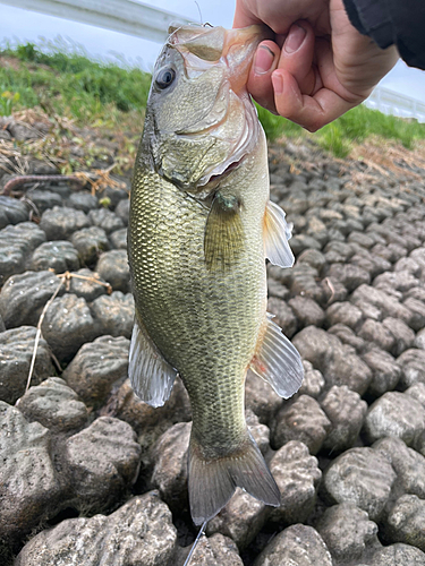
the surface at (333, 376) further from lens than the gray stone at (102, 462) Yes
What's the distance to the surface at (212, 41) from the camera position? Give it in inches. 18.7 in
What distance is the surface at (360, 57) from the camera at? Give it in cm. 47.0 cm
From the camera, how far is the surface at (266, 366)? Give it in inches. 20.1 in
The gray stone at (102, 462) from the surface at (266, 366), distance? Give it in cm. 20.5 cm
